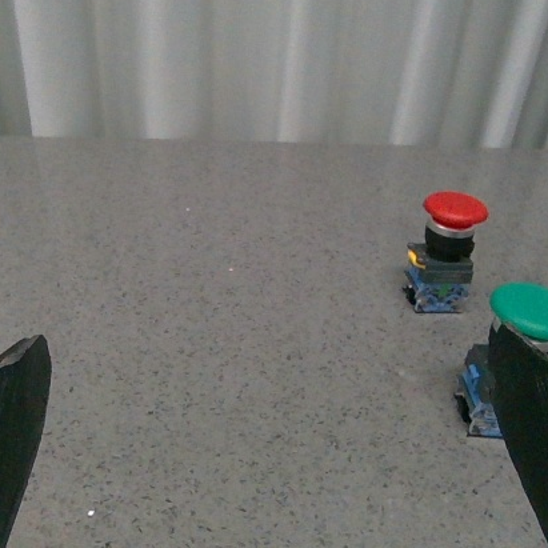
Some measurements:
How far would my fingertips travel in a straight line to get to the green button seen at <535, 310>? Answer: Distance is 0.203 m.
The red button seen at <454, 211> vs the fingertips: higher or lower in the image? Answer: The red button seen at <454, 211> is higher in the image.
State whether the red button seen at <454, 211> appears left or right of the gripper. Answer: I'm going with right.
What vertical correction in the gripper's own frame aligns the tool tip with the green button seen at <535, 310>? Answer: It's 0.087 m down.
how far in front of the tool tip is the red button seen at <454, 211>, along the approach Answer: Looks like 0.211 m.
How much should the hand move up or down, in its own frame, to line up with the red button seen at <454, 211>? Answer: You'd move 0.083 m down.
